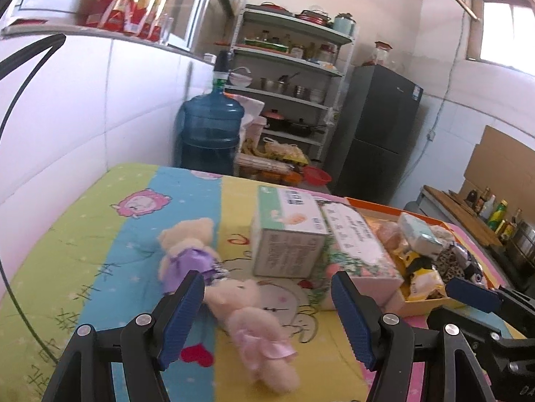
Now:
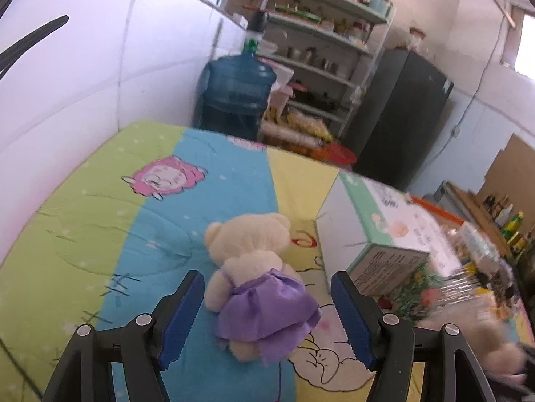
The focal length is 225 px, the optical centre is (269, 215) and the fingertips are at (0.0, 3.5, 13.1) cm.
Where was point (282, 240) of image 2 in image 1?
[204, 233]
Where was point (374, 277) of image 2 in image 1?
[282, 258]
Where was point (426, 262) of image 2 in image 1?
[331, 244]
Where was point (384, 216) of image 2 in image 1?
[283, 211]
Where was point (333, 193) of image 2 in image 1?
[255, 201]
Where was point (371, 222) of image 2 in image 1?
[268, 215]
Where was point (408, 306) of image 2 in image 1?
[321, 281]
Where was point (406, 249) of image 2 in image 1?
[298, 231]
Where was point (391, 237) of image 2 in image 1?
[284, 224]
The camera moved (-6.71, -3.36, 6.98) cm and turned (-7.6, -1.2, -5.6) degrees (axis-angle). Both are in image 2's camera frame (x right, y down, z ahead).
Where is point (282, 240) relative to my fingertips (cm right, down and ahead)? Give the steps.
Match in image 1: (204, 233)
Lens distortion: small
Without the rotation = (204, 233) rotated by (7.6, 1.2, 5.6) degrees = (209, 197)
Disparity in x = 209 - 282 = -73 px
Pixels from centre = 209 - 269 = -60 px
Depth = (focal length * move right - pixels from centre * move ahead) / disparity = (225 * (-6.71) - (-60) * 6.98) / (-73) = (-1509.75 - (-418.8)) / (-73) = -1090.95 / (-73) = 14.9 cm
Right of the camera = (x - centre x) * depth / focal length = (282 - 269) * 14.9 / 225 = 0.9 cm
Down from the camera = (y - centre y) * depth / focal length = (240 - 215) * 14.9 / 225 = 1.7 cm
Offset = (right, down, depth) - fingertips = (0.9, 1.7, 14.9) - (0.0, 3.5, 13.1) = (0.9, -1.8, 1.8) cm
Is that point where the fingertips would close? no
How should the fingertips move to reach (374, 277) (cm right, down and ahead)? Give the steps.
Match in image 1: (282, 258)
Lens distortion: too large to triangulate
Estimated depth ~ 15.6 cm
Right of the camera ~ 8.2 cm
Down from the camera ~ 4.8 cm
Offset = (right, down, depth) - fingertips = (8.2, 4.8, 15.6) - (0.0, 3.5, 13.1) = (8.2, 1.3, 2.5) cm
Is that point where the fingertips would close? no
